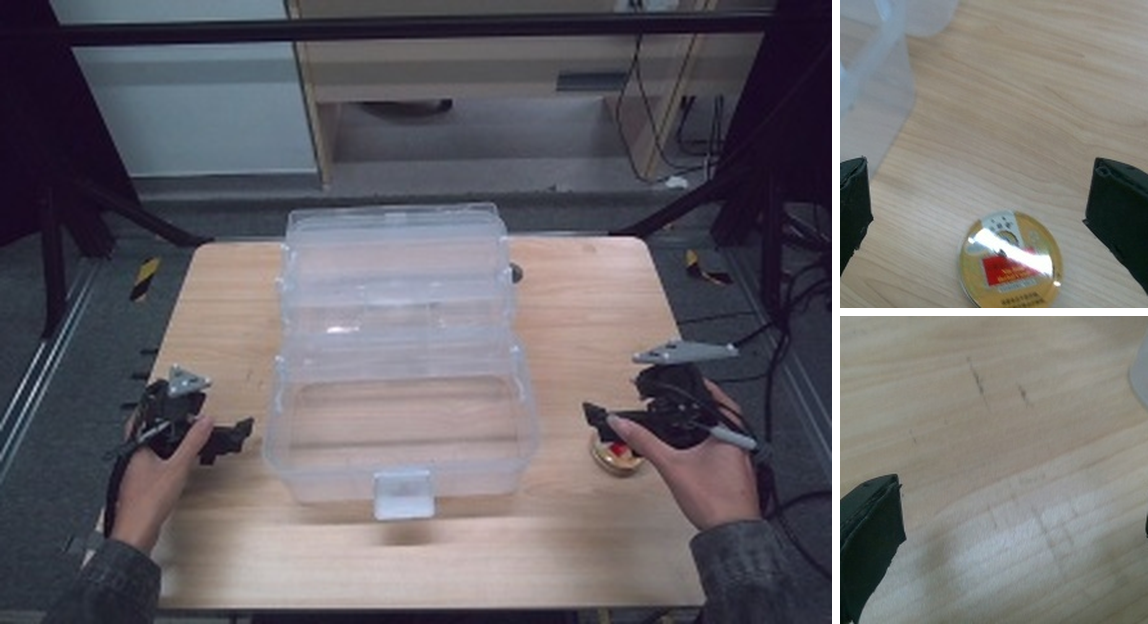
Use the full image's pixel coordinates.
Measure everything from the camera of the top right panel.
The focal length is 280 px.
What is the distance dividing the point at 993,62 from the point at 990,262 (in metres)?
0.202

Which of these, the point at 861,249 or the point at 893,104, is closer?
the point at 861,249

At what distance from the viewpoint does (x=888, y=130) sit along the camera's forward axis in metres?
0.248

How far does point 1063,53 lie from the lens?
0.311 meters

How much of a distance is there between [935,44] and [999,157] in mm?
150

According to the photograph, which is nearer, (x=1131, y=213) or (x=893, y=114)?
(x=1131, y=213)

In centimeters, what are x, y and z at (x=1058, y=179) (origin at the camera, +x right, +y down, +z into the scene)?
(5.4, 2.1, 24.6)

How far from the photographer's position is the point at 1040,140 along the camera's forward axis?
0.261m

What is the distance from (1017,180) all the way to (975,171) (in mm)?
37

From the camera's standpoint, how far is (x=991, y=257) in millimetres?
186

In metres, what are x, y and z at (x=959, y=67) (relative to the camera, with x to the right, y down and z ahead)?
(-0.036, -0.091, 0.289)

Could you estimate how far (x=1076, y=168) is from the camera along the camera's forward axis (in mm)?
252

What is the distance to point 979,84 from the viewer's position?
0.926 ft

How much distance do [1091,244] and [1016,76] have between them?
0.560ft

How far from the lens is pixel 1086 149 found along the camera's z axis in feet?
0.859

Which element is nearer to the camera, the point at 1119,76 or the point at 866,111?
the point at 866,111

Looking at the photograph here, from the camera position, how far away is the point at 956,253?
0.686 feet
